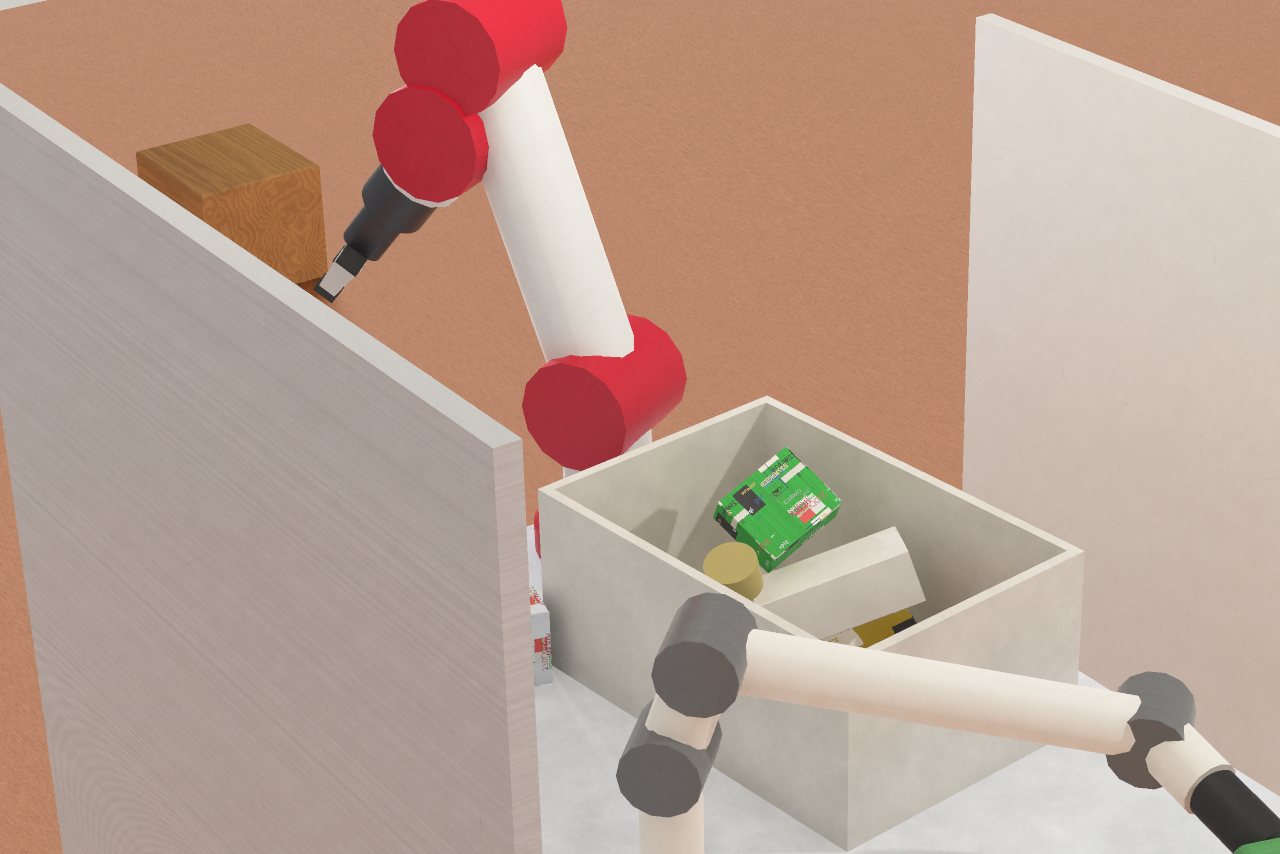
Of the cylinder seen at 735,568 and the spot at 653,758, the one nearer the lens is the spot at 653,758.
Of the spot at 642,26 and the spot at 152,850, the one sitting further away is the spot at 642,26.
The distance from the camera to the box seen at 844,586 is 2.39 metres.
The spot at 556,471 lies at roughly 4.72 metres from the camera.
